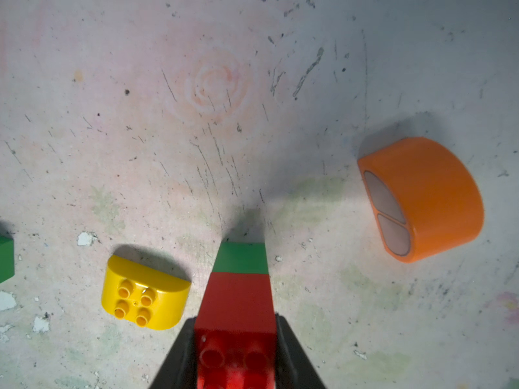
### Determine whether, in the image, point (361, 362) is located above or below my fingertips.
In the image, point (361, 362) is below the fingertips.

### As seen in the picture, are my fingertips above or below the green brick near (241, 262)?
In the picture, the fingertips are below the green brick near (241, 262).

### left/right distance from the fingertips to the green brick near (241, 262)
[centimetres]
That's 0.6 cm to the right.

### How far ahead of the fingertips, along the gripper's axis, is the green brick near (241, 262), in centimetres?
3.7 cm more.

